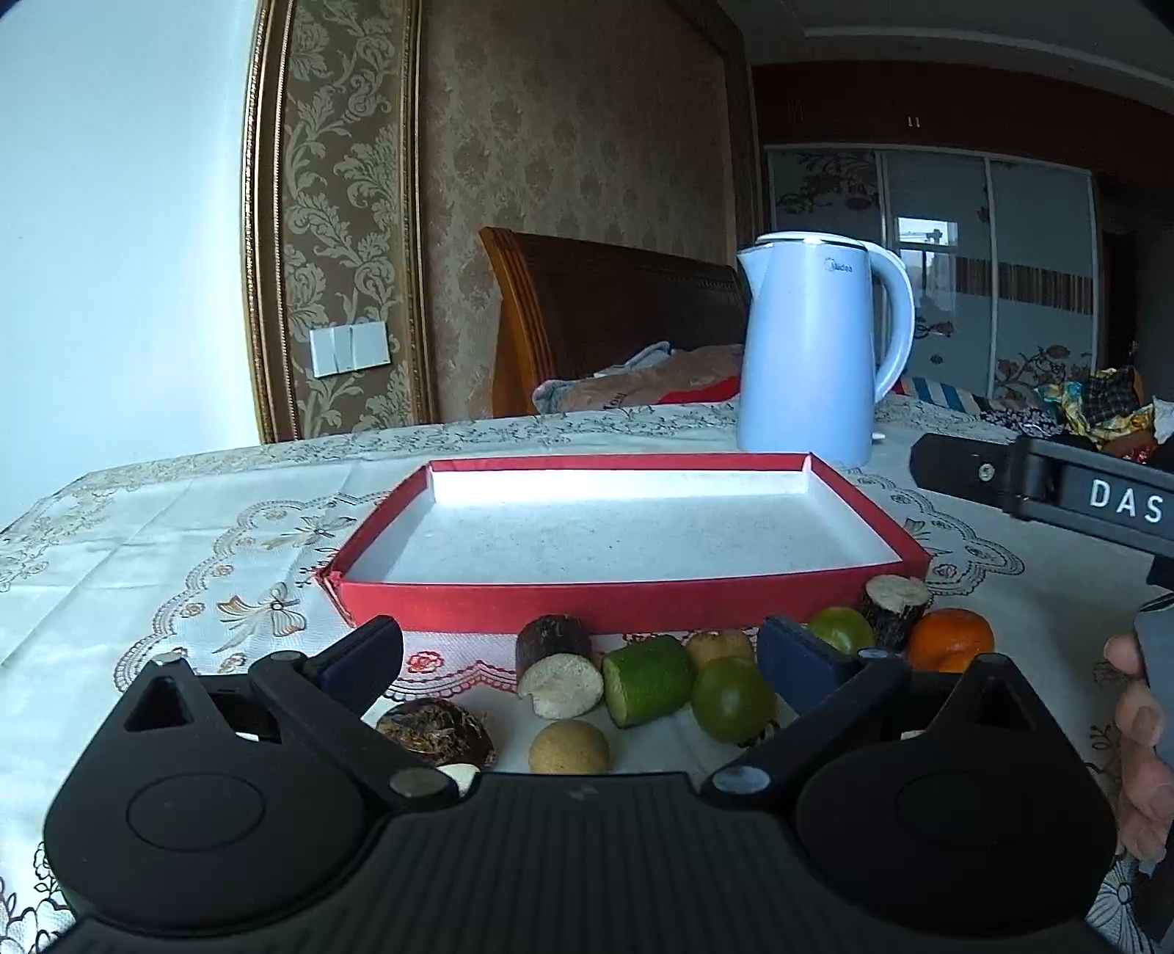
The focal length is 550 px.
Q1. If something is placed just left of the brown taro in the picture, is it on the side of the brown taro that faces the green citrus?
A1. no

Q2. Suppose the orange at (x=951, y=637) gets carried past the brown taro to its far side. Would it go right or left across the image?
A2. left

Q3. If the pale blue kettle slid sideways at a constant speed, which way, left or right, would get it out of the photo sooner?
A3. right

Q4. Is the pale blue kettle lost if only the right half of the frame is kept?
A4. no

Q5. With view-space z negative in front of the camera, would the round tan fruit at (x=569, y=749) or the pale blue kettle have a z of greater magnitude? Answer the round tan fruit at (x=569, y=749) or the pale blue kettle.
A5. the pale blue kettle

Q6. Should the photographer's focus distance for the pale blue kettle be set nearer or farther compared with that for the green citrus?
A6. farther

